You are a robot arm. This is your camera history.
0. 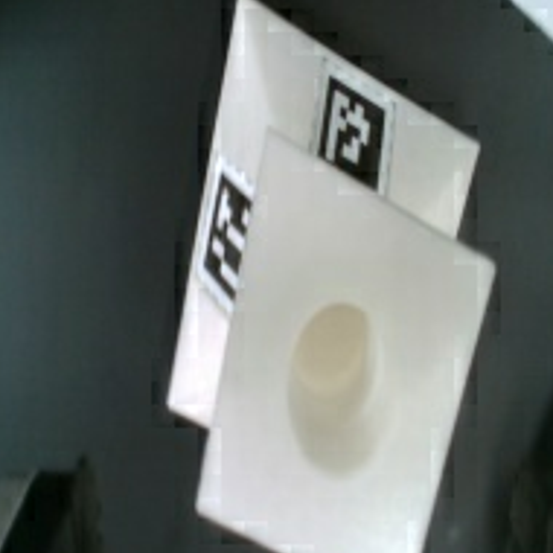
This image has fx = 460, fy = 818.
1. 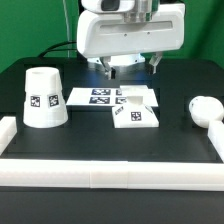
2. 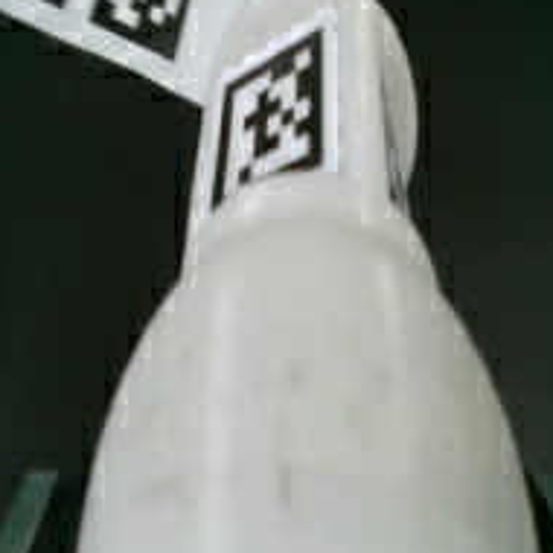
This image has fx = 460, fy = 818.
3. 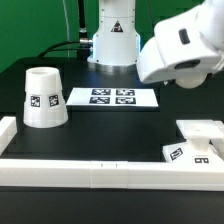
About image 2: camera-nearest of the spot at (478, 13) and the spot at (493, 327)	The spot at (493, 327).
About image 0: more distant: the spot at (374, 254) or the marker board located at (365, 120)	The marker board located at (365, 120).
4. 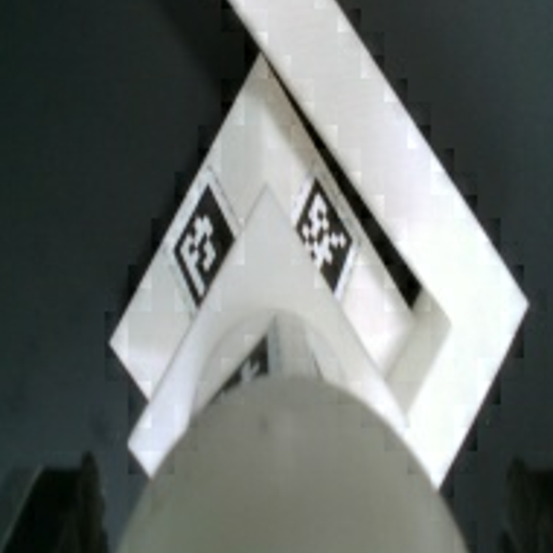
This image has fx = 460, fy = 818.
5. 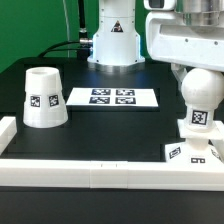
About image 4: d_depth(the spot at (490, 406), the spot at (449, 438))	2.8 centimetres.
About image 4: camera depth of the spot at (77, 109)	17.2 centimetres.
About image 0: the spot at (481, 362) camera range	18.2 centimetres.
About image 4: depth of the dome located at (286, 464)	6.2 centimetres.
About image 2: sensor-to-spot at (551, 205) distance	24.7 centimetres.
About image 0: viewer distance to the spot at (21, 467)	18.4 centimetres.
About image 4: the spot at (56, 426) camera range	18.7 centimetres.
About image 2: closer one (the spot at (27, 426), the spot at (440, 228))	The spot at (27, 426).
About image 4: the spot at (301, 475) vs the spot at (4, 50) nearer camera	The spot at (301, 475).
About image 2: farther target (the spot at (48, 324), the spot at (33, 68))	The spot at (33, 68).
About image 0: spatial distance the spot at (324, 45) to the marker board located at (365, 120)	2.3 centimetres.
